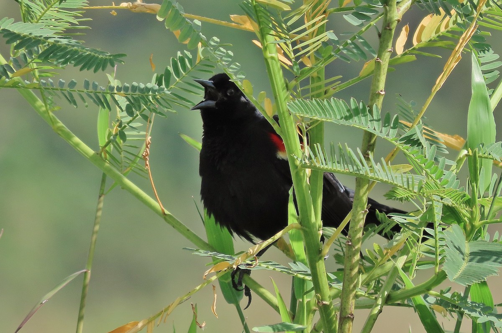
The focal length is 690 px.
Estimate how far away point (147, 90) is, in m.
0.519
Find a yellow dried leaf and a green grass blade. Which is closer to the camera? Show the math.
Yellow dried leaf: pixel (445, 137), depth ≈ 57.9 cm
Green grass blade: pixel (480, 122), depth ≈ 50.0 cm
Comparison: 50.0 < 57.9
Closer: green grass blade
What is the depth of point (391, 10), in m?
0.479
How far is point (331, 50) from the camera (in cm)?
48.9
